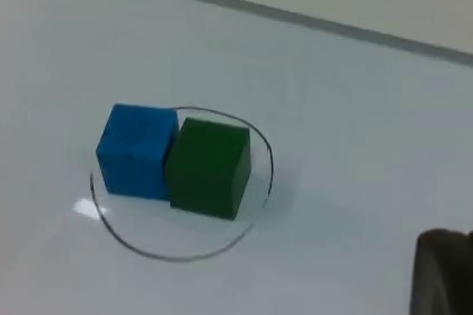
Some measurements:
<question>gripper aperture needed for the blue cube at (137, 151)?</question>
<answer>5.1 cm</answer>
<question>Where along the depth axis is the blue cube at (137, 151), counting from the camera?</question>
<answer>47.0 cm</answer>
